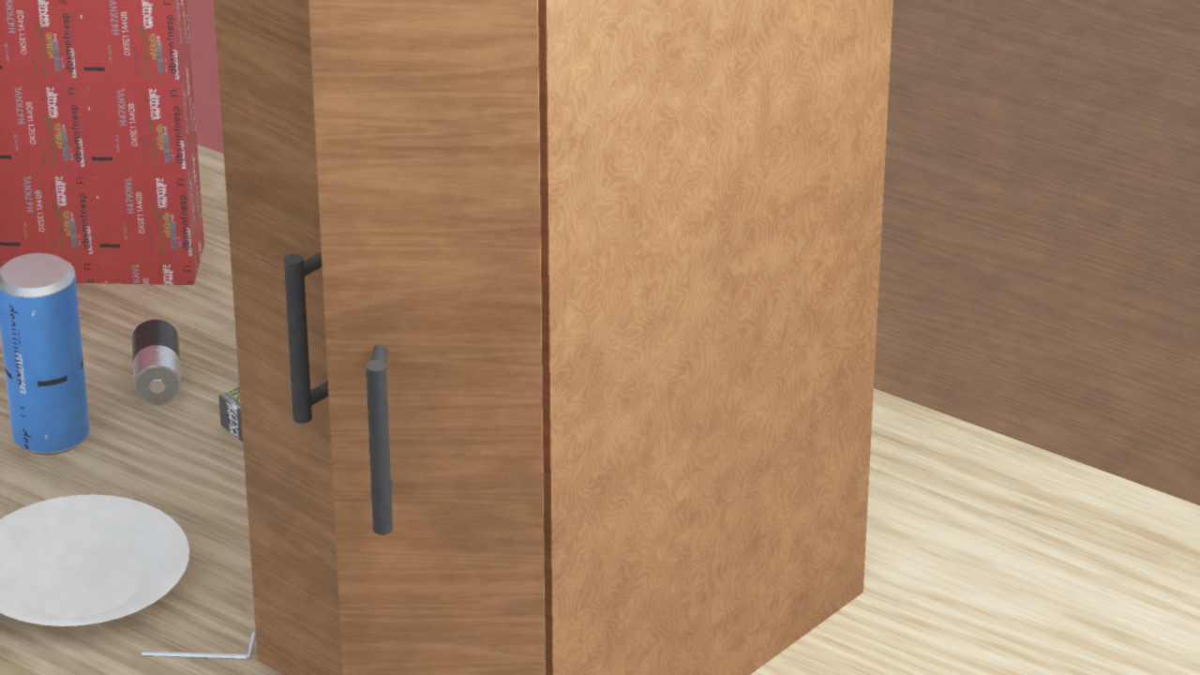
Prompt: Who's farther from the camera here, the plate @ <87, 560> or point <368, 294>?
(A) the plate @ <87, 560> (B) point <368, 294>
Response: A

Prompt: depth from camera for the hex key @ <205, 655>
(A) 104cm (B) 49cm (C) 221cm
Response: C

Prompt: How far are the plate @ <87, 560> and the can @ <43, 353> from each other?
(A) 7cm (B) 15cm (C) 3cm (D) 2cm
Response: B

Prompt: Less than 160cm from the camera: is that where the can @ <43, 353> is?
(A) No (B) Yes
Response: A

